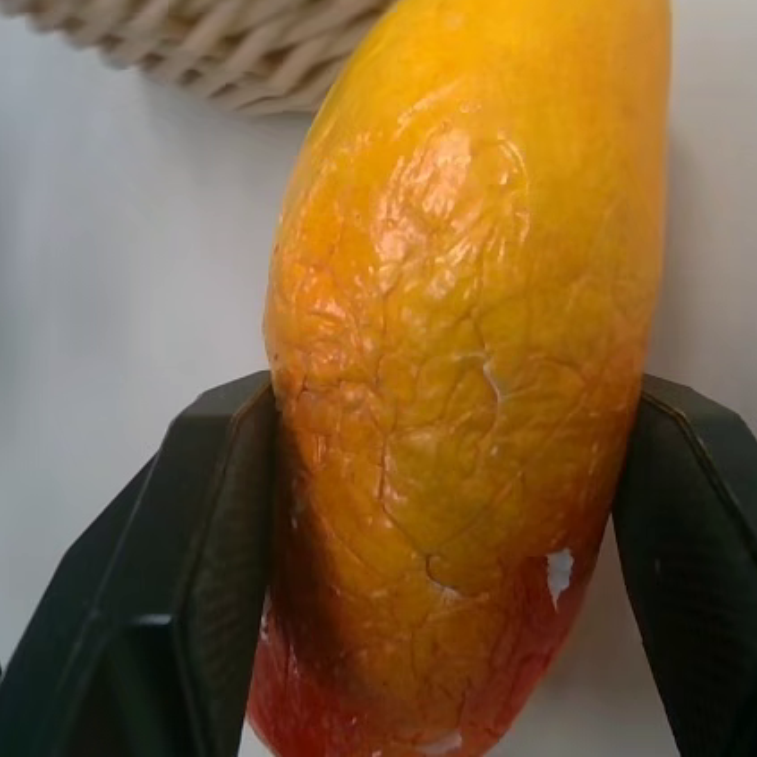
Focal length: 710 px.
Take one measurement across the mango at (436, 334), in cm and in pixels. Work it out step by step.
Actual size ≈ 4.2 cm
Edge pixels: (264, 327), (647, 344)
Size in the image = √((647 − 264)² + (344 − 327)²) = 383 px
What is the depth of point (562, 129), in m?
0.070
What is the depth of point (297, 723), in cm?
8.3
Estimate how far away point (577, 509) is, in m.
0.074
